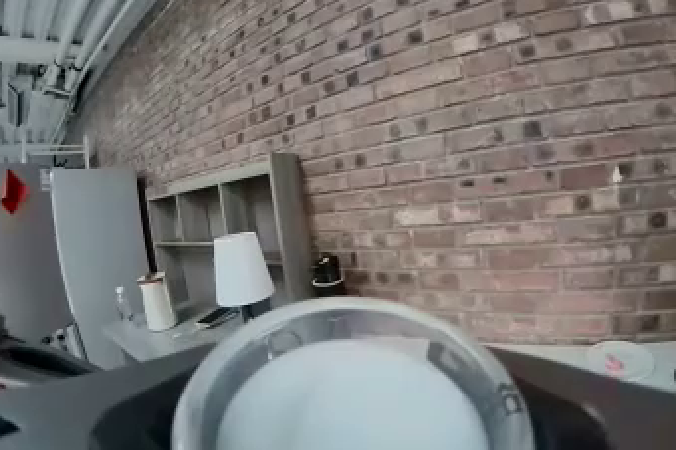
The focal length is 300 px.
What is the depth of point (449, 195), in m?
0.72
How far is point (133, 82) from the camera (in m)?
1.73
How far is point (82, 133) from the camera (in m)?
2.71
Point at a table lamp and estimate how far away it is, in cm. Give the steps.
Position in the image: (244, 282)
Opposite edges: (217, 278), (268, 274)
Apparent span = √((268 - 217)² + (278 - 274)²) = 51 px
True span ≈ 13.5 cm
Depth = focal length · true span / apparent span = 300 · 13.5 / 51 = 79.4 cm
